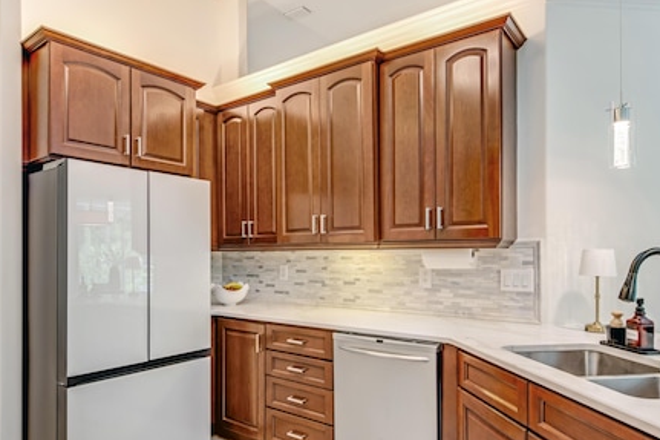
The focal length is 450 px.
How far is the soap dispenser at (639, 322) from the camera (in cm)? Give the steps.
Edge pixels: (638, 298), (641, 352)
Physical span ≈ 21.0 cm
Apparent span = sqrt((641 - 638)^2 + (352 - 298)^2) = 54 px
Depth = focal length * physical span / apparent span = 450 * 21.0 / 54 = 175.0 cm
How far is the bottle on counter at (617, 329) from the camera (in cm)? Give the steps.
Edge pixels: (616, 311), (616, 346)
Physical span ≈ 14.5 cm
Apparent span = 346 - 311 = 35 px
Depth = focal length * physical span / apparent span = 450 * 14.5 / 35 = 186.4 cm
